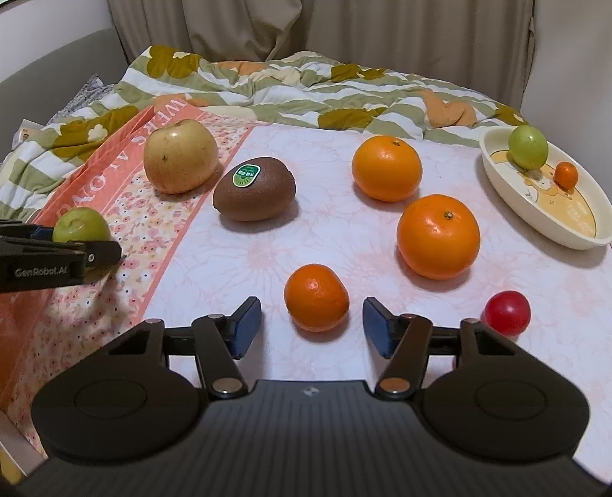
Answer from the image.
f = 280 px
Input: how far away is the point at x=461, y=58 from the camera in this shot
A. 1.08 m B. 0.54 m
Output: A
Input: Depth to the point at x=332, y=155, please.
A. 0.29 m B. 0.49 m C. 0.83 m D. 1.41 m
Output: A
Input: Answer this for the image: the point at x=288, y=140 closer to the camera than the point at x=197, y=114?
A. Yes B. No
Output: A
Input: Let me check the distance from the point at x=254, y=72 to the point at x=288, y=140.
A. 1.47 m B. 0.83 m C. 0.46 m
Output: B
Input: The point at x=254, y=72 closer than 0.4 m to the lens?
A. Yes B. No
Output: B
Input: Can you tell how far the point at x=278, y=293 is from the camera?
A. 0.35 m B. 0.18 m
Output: B
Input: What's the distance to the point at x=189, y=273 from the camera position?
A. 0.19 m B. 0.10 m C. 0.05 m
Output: A
